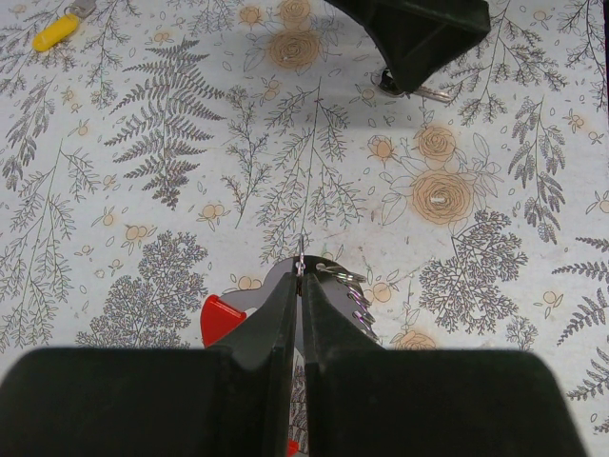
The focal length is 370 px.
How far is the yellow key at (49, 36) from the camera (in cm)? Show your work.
Physical size ≈ 4.8 cm
Edges: (34, 48), (77, 17)
Apparent size = √((77 − 34)² + (48 − 17)²) = 53 px
Distance = focal length × physical size / apparent size = 370 × 4.8 / 53 = 33.5 cm
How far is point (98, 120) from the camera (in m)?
0.305
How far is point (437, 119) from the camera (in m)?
0.268
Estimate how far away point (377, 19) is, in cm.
19.9
